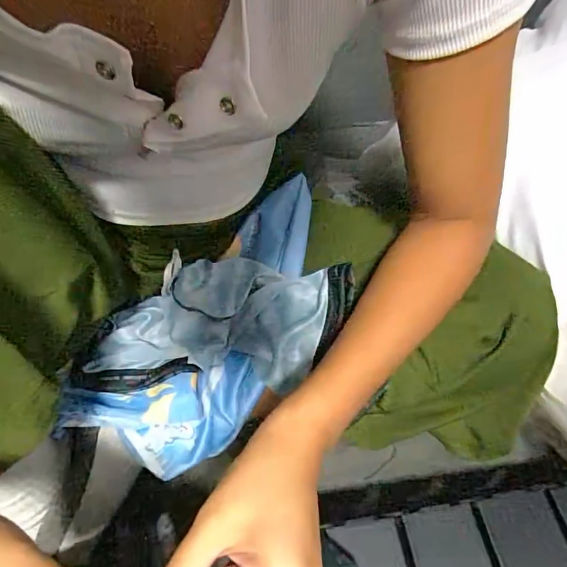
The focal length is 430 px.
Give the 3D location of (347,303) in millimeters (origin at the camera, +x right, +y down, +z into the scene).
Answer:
(52, 16, 355)

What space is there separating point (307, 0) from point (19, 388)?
10.10 inches

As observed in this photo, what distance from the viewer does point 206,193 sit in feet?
1.235

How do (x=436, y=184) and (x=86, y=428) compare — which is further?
(x=86, y=428)

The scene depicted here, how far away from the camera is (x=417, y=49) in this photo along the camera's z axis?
0.757 ft

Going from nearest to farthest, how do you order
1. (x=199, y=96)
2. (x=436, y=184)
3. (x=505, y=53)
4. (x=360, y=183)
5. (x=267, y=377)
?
(x=199, y=96)
(x=505, y=53)
(x=436, y=184)
(x=267, y=377)
(x=360, y=183)

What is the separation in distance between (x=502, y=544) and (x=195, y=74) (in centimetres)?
36.7

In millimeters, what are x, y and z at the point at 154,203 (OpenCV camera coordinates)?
(-107, -67, 359)

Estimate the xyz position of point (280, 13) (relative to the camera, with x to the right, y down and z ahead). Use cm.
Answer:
(-0.2, -12.9, 20.7)

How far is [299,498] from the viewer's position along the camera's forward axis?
0.216 metres

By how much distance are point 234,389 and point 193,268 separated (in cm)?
11.9

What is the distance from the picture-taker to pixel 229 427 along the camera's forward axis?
1.318 ft

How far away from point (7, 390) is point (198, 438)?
7.42 inches

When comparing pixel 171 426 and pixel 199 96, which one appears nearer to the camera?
pixel 199 96

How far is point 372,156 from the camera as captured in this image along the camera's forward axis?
542 millimetres

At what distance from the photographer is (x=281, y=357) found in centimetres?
36.4

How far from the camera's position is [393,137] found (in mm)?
518

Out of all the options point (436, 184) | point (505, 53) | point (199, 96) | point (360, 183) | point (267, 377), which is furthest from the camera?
point (360, 183)

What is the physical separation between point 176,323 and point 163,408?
84 millimetres

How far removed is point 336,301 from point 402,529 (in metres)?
0.176

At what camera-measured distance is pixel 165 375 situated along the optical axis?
0.400 meters

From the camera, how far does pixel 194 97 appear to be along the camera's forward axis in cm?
22.2

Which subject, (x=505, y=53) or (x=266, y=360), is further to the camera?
(x=266, y=360)
